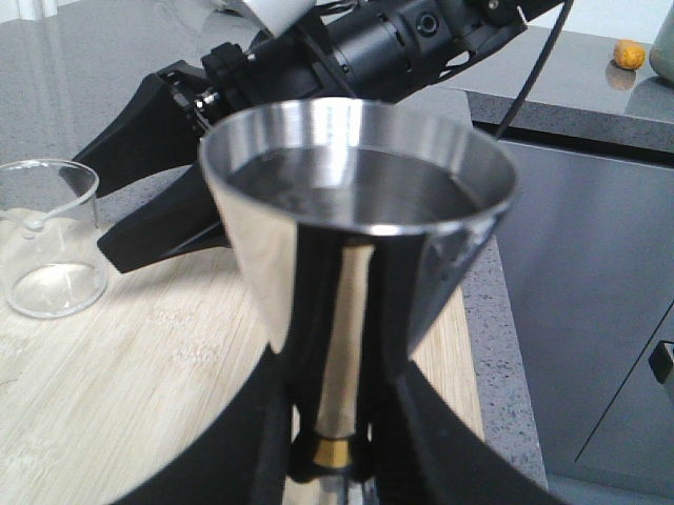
- Which one is more in the foreground, the surface at column 198, row 355 or the surface at column 60, row 152? Answer in a sentence.
- Weighing the surface at column 198, row 355 against the surface at column 60, row 152 for camera distance, the nearer is the surface at column 198, row 355.
- Which of the two, the surface at column 489, row 386 or the surface at column 72, row 460, is further from the camera? Answer in a sentence.
- In terms of distance to the camera, between the surface at column 489, row 386 and the surface at column 72, row 460 the larger belongs to the surface at column 489, row 386.
- Who's farther from the camera here, the surface at column 506, row 335 or the surface at column 242, row 371? Answer in a sentence.
- Between the surface at column 506, row 335 and the surface at column 242, row 371, the greater distance from the camera belongs to the surface at column 506, row 335.
